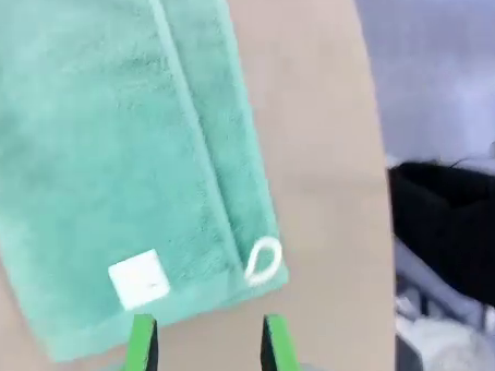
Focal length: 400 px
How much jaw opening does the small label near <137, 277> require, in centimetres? Around 3.6 centimetres, I'd say.
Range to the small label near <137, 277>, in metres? Its depth is about 0.271 metres.
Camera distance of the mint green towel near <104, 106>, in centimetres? Estimated at 24.3 centimetres.
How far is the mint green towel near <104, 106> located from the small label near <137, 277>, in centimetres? About 11.8 centimetres.
